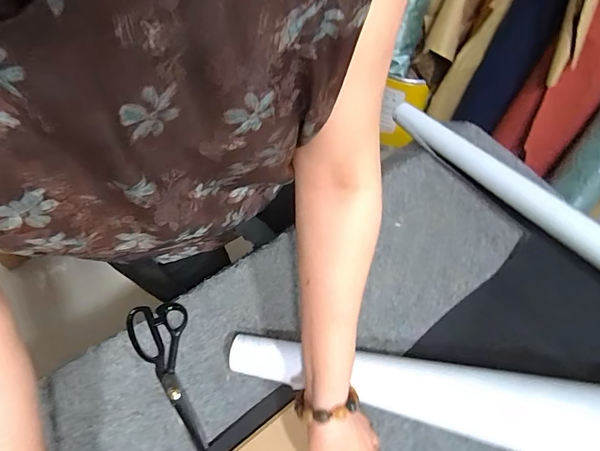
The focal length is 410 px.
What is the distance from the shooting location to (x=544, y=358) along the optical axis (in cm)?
62.0

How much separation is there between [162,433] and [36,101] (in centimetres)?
46.9

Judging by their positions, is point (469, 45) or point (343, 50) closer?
point (343, 50)

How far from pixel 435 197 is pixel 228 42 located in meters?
0.595

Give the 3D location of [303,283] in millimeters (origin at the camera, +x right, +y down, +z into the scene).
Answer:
(3, 61, 421)

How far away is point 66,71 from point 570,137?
1.381m

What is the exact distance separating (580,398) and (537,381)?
44 mm

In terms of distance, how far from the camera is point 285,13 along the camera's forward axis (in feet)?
0.703

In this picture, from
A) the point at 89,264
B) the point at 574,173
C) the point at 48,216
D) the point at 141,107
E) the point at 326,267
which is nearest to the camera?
the point at 141,107

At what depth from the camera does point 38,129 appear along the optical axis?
208 mm

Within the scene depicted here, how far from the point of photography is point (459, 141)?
2.539 feet

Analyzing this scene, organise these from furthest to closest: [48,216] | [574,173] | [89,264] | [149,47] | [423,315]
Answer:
[89,264], [574,173], [423,315], [48,216], [149,47]

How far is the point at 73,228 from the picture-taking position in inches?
10.66

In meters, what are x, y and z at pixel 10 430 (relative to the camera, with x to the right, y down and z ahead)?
(-0.244, 0.172, 0.339)

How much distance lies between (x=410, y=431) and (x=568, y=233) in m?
0.393

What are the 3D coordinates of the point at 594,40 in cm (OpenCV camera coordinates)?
(75.3, -47.2, 104.3)

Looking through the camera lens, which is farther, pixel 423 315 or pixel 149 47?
pixel 423 315

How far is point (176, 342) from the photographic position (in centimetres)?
57.5

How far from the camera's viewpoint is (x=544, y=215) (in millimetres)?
670

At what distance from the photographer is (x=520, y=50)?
117.6cm

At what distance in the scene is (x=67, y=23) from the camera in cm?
16.6

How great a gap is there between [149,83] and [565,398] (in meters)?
0.535

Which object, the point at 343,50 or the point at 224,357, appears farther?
the point at 224,357
